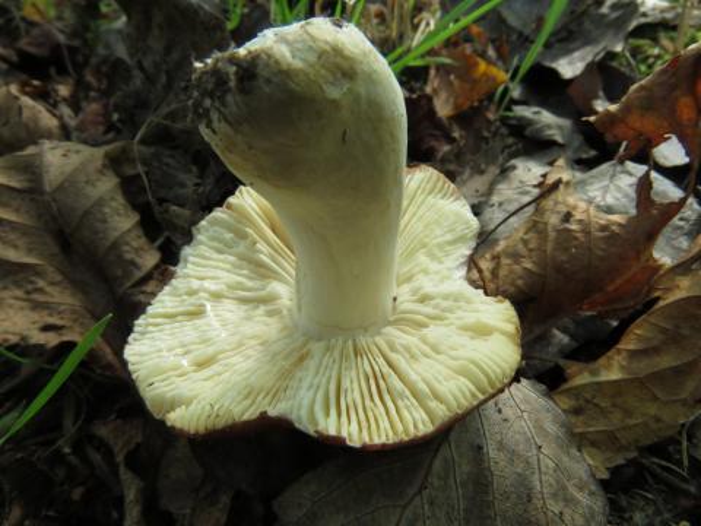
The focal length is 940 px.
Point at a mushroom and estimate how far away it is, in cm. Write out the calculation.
Position in the image: (322, 262)
Edges: (292, 25), (345, 443)
Apparent size = √((345 - 292)² + (443 - 25)²) = 421 px
True size ≈ 8.3 cm
Distance from the camera = focal length · true size / apparent size = 940 · 8.3 / 421 = 18.5 cm
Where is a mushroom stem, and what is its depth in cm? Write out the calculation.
Position in the image: (317, 159)
Edges: (279, 28), (370, 332)
Apparent size = √((370 - 279)² + (332 - 28)²) = 317 px
True size ≈ 5.5 cm
Distance from the camera = focal length · true size / apparent size = 940 · 5.5 / 317 = 16.3 cm
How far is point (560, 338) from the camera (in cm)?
20.5
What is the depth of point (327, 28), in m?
0.159
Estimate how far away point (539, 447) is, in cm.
18.3
